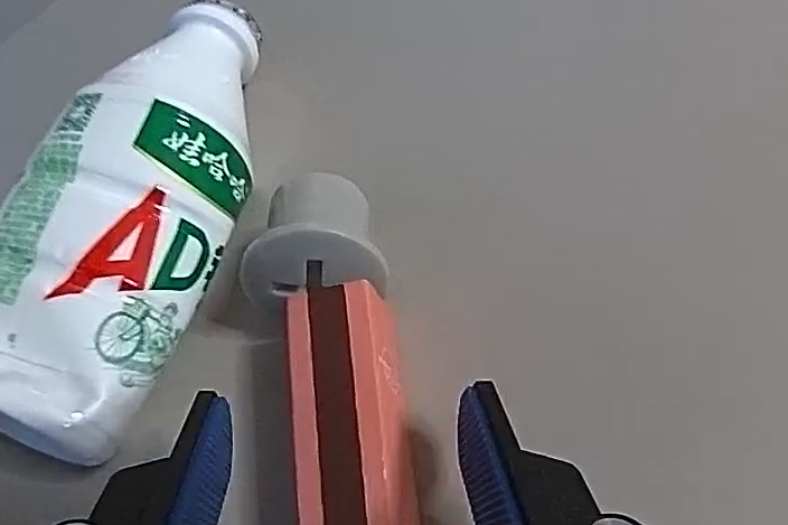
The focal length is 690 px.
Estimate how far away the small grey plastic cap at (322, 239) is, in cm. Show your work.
Real size ≈ 2.9 cm
Edge pixels: (240, 263), (368, 227)
Size in pixels = √((368 - 240)² + (263 - 227)²) = 133 px
Distance = focal length · real size / size in pixels = 690 · 2.9 / 133 = 15.0 cm
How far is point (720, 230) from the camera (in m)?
0.14
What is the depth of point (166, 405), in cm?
16.5
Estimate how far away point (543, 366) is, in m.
0.14
